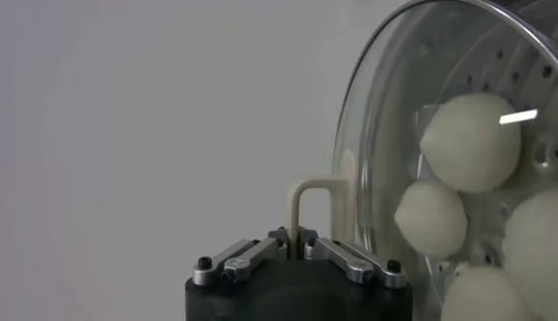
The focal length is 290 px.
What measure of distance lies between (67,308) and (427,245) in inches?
24.36

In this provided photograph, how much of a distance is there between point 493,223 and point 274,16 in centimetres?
46.2

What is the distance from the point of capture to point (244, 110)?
520 millimetres

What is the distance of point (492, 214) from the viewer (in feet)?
0.752

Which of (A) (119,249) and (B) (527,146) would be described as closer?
(B) (527,146)

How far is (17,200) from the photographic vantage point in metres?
0.525

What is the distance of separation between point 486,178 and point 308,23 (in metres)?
0.416

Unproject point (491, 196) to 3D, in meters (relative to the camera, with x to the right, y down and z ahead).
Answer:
(0.170, 0.028, 0.228)

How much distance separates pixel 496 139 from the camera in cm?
19.9

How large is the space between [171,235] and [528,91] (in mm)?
530

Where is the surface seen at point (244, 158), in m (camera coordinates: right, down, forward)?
(-0.065, -0.006, 0.521)

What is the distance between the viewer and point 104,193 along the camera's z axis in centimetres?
52.3

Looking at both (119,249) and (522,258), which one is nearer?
(522,258)

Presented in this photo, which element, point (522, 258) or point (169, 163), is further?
point (169, 163)

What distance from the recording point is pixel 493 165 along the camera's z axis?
0.203m

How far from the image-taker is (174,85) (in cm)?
51.6

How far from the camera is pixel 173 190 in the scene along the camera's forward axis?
0.521 m
